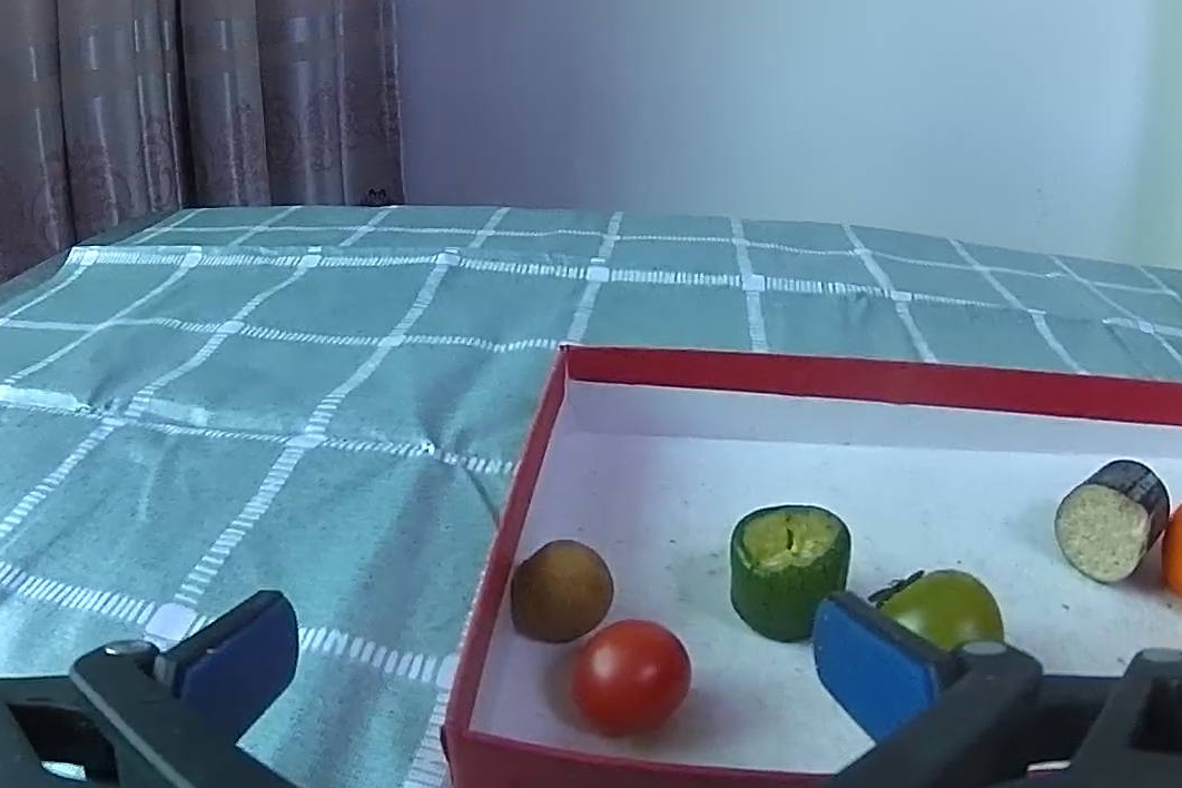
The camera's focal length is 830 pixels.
Between the green tomato at pixel x=943, y=606 and the red-rimmed white tray, the object deeper in the scene is the red-rimmed white tray.
The red tomato at pixel x=633, y=670 has a width of 28 millimeters.
